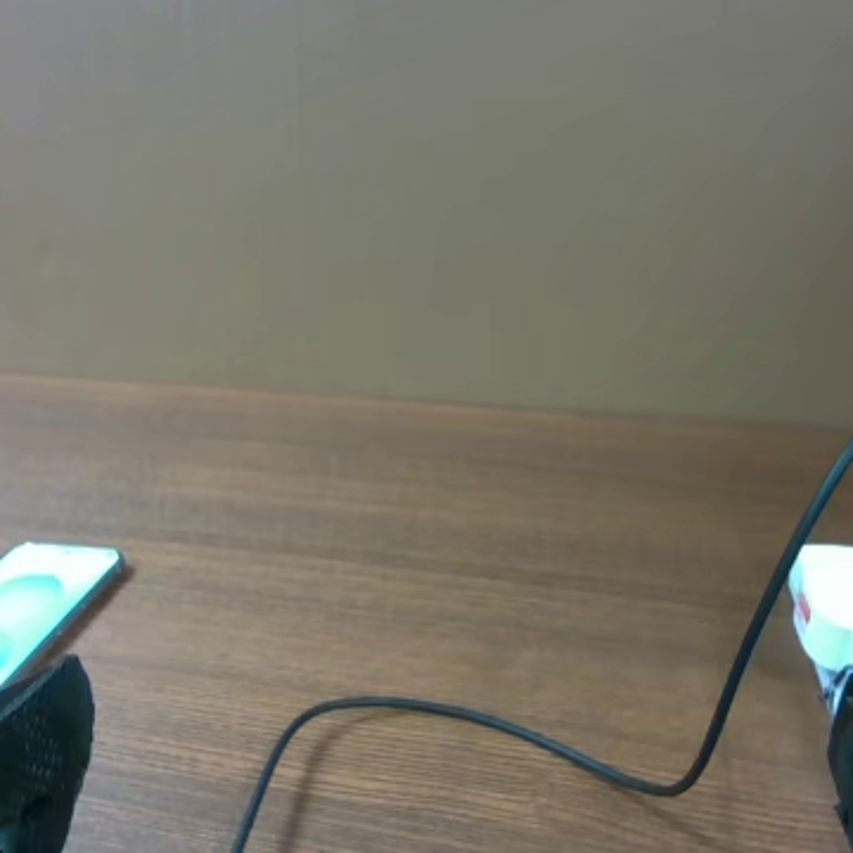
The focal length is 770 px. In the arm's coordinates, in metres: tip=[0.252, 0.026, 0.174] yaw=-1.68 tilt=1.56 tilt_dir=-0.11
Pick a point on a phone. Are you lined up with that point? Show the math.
Phone: pixel (1, 624)
Where the gripper would land if lowered vertically: below the picture
Error right in the picture ≈ -0.225 m
Error up in the picture ≈ 0.226 m
Picture right, in the arm's axes = (cos(yaw), sin(yaw)) = (cos(-1.68), sin(-1.68)) = (-0.109, -0.994)
Picture up, in the arm's axes = (-sin(yaw), cos(yaw)) = (0.994, -0.109)
Move = error right × picture right + error up × picture up = -0.225 × (-0.109, -0.994) + 0.226 × (0.994, -0.109) = (0.249, 0.199) m
Target = tip + move = (0.252, 0.026) + (0.249, 0.199) = (0.501, 0.225) m
Distance to move = √(0.249² + 0.199²) = 0.319 m
Lined up (within 0.02 m)? 0.319 ≥ 0.02, so no
